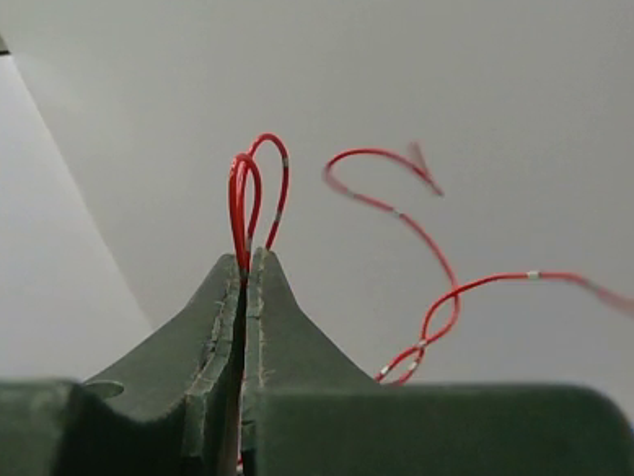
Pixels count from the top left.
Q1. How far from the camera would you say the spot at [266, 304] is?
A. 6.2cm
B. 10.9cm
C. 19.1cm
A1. B

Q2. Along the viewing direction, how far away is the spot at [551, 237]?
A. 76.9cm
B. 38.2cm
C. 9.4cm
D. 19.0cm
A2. A

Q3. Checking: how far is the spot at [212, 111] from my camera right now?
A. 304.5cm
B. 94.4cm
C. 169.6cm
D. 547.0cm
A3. B

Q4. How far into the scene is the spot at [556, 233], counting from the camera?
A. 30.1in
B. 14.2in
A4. A

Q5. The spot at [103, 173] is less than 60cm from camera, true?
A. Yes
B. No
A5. B

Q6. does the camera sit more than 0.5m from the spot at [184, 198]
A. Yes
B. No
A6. A

